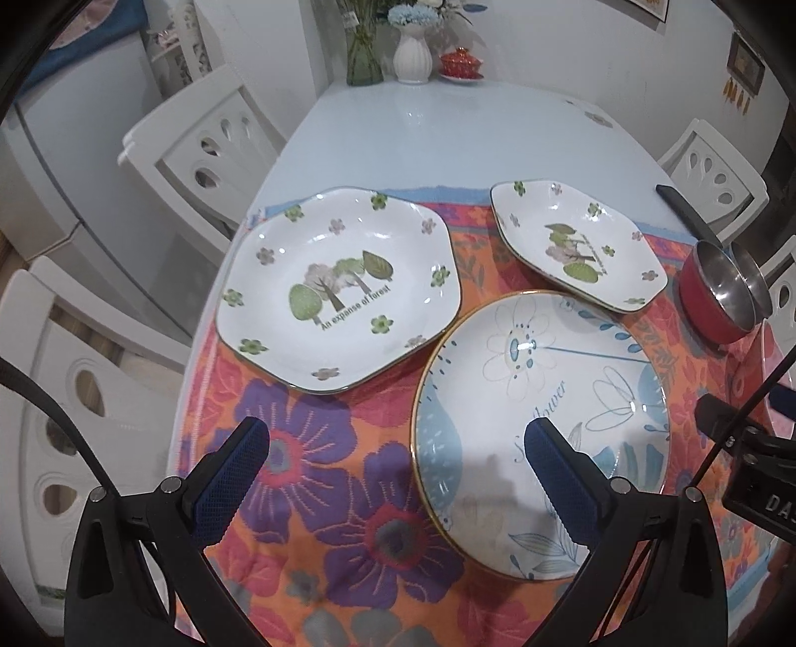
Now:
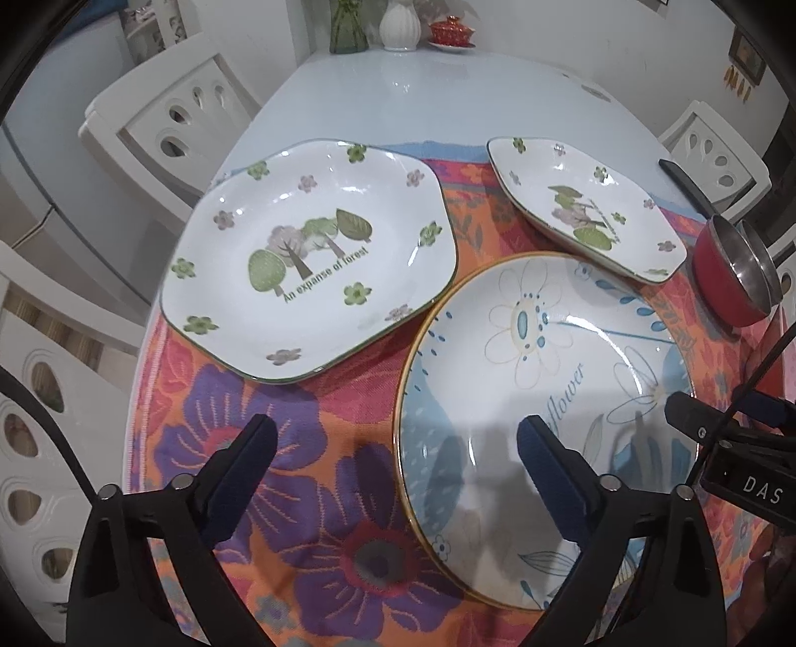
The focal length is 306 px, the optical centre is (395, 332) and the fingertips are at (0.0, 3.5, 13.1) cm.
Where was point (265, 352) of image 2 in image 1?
[309, 370]
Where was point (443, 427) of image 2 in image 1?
[448, 429]
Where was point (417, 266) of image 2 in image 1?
[430, 303]
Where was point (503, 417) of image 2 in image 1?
[497, 423]
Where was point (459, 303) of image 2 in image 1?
[463, 333]
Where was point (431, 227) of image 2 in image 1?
[441, 271]
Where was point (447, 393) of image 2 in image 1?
[452, 403]
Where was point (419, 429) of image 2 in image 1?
[429, 430]
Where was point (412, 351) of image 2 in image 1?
[425, 370]
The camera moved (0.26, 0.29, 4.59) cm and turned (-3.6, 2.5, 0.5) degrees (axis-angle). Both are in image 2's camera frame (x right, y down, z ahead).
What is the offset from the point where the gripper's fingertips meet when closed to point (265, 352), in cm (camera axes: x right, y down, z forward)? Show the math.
In image 1: (309, 370)
Lens distortion: too large to triangulate
Depth ≈ 14.9 cm
Right of the camera ≈ -6.7 cm
Down from the camera ≈ 1.0 cm
Offset = (right, down, depth) − fingertips = (-6.7, 1.0, 14.9) − (0.0, 3.5, 13.1) = (-6.7, -2.5, 1.8) cm
Between the fingers? no
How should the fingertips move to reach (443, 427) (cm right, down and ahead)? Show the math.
In image 1: (448, 429)
Lens distortion: too large to triangulate
Depth ≈ 14.2 cm
Right of the camera ≈ 2.3 cm
Down from the camera ≈ 4.6 cm
Offset = (right, down, depth) − fingertips = (2.3, 4.6, 14.2) − (0.0, 3.5, 13.1) = (2.3, 1.1, 1.1) cm
Between the fingers? maybe
